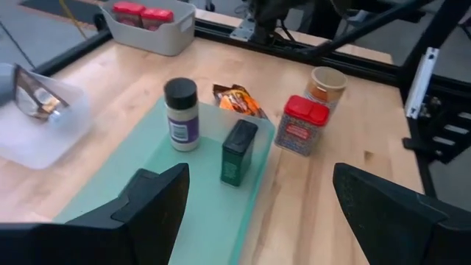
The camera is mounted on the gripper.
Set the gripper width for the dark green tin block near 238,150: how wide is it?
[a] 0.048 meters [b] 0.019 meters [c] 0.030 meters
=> [c]
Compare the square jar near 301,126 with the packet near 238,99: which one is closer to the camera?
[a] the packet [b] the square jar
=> [b]
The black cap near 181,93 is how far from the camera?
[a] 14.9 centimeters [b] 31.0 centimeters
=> [b]
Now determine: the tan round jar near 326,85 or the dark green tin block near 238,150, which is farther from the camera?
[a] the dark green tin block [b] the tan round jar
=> [b]
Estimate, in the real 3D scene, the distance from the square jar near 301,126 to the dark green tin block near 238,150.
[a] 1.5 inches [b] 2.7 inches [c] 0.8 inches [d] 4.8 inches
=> [d]
